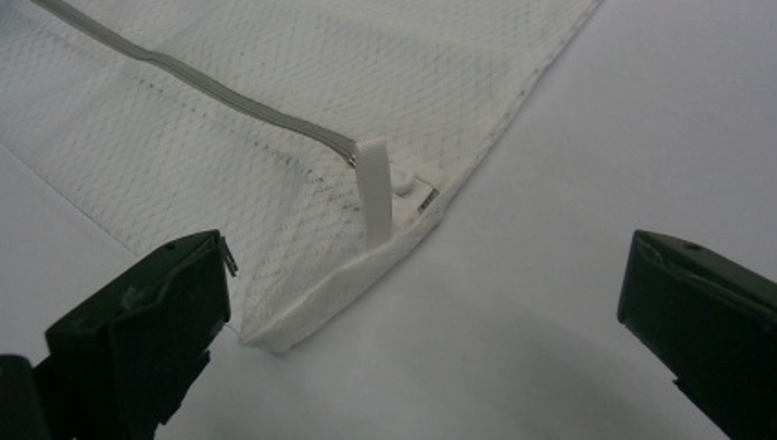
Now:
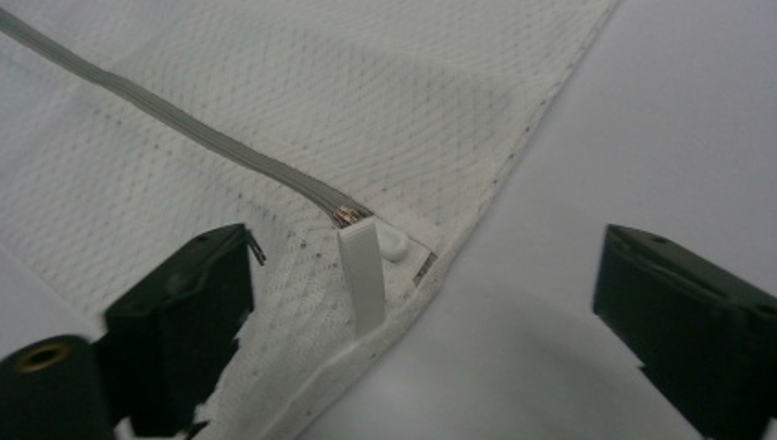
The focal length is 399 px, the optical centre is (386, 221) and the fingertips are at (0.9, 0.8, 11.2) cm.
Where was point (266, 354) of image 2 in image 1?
[288, 260]
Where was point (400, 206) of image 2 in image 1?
[407, 152]
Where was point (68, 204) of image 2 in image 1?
[114, 156]
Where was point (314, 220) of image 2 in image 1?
[331, 161]
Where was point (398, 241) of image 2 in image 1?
[405, 176]
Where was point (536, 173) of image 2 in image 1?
[529, 128]
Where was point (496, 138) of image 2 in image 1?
[494, 100]
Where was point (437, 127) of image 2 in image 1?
[442, 92]
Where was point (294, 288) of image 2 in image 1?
[313, 210]
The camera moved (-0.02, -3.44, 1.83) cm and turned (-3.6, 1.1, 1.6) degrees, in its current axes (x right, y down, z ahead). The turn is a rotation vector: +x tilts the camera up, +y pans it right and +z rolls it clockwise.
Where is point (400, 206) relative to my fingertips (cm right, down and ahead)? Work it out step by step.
Match in image 1: (407, 152)
Lens distortion: small
Corrected for the turn = (407, 152) rotated by (3.6, -1.1, -1.6) degrees = (397, 125)
Shift in y = 125 − 206 = -81 px
Pixels from centre = 125 − 221 = -96 px
Depth = (focal length × move down − pixels from centre × move ahead) / shift = (399 × (-3.44) − (-96) × 1.83) / (-81) = (-1372.56 − (-175.68)) / (-81) = -1196.88 / (-81) = 14.8 cm
Right of the camera = (x − centre x) × depth / focal length = (400 − 386) × 14.8 / 399 = 0.5 cm
Down from the camera = (y − centre y) × depth / focal length = (206 − 221) × 14.8 / 399 = -0.6 cm
From the fingertips = (right, down, depth) − fingertips = (0.5, -0.6, 14.8) − (0.9, 0.8, 11.2) = (-0.4, -1.4, 3.6) cm
Would the fingertips close on that exact spot? no
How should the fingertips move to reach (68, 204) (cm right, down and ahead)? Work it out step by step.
Match in image 1: (114, 156)
Lens distortion: small
Corrected for the turn = (114, 156) rotated by (3.6, -1.1, -1.6) degrees = (97, 137)
Shift in y = 137 − 204 = -67 px
Pixels from centre = 137 − 221 = -84 px
Depth = (focal length × move down − pixels from centre × move ahead) / shift = (399 × (-3.44) − (-84) × 1.83) / (-67) = (-1372.56 − (-153.72)) / (-67) = -1218.84 / (-67) = 18.2 cm
Right of the camera ≈ -14.7 cm
Down from the camera ≈ -0.8 cm
From the fingertips = (right, down, depth) − fingertips = (-14.7, -0.8, 18.2) − (0.9, 0.8, 11.2) = (-15.6, -1.6, 7.0) cm
Would the fingertips close on that exact spot? no
